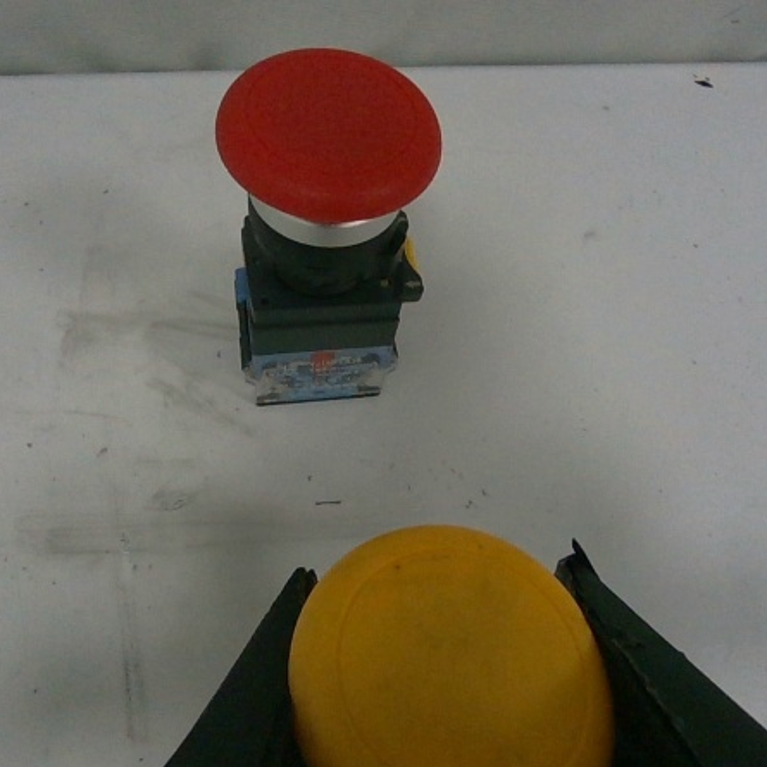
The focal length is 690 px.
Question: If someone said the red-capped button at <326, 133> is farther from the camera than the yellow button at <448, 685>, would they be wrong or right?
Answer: right

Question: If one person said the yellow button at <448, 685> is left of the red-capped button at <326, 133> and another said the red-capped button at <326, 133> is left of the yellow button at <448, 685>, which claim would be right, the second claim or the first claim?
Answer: the second claim

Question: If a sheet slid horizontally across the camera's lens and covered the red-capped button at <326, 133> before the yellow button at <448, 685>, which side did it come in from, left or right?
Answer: left

